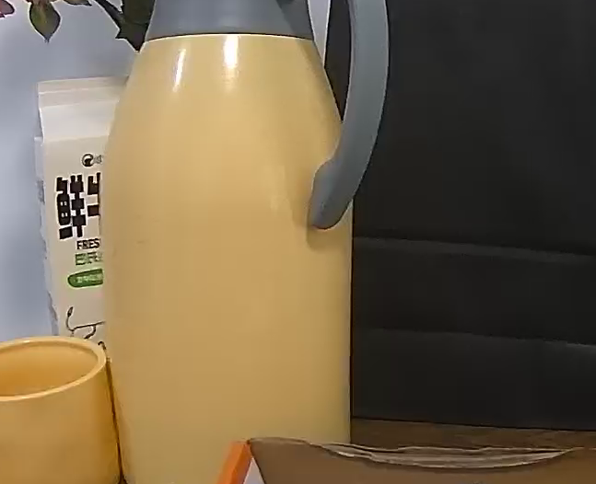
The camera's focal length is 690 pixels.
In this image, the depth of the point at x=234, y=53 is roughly 13 in.
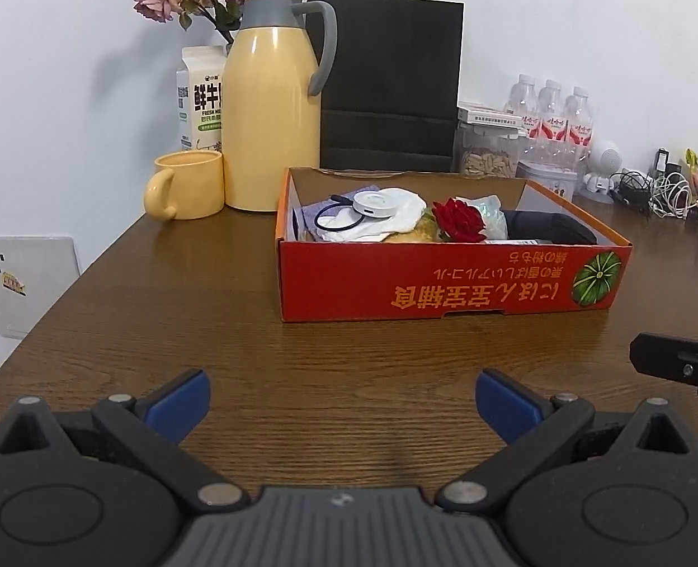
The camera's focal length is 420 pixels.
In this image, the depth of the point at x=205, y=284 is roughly 15 in.
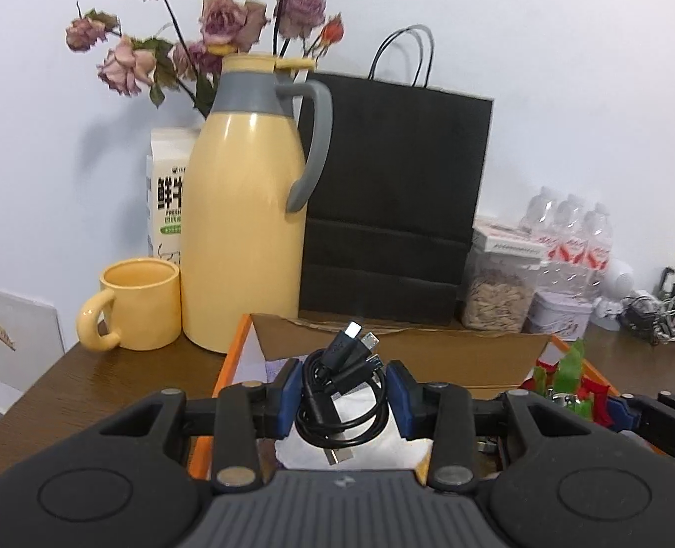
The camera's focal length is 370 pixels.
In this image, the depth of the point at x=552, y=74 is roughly 20 in.
